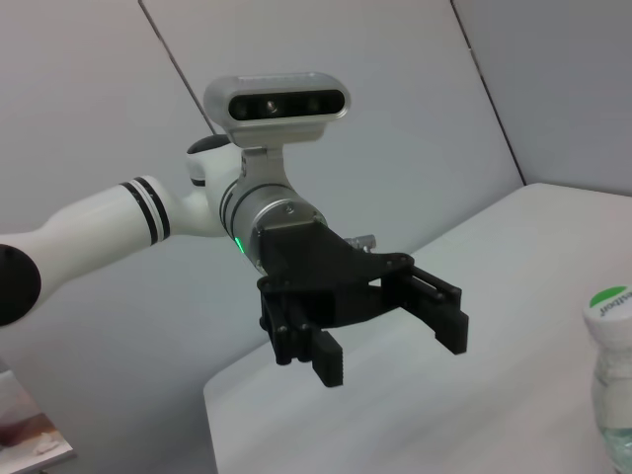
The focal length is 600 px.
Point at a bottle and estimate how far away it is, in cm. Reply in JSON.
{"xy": [608, 310], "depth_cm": 28.9}
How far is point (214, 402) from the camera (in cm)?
80.1
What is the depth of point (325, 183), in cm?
88.2
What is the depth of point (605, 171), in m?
0.793
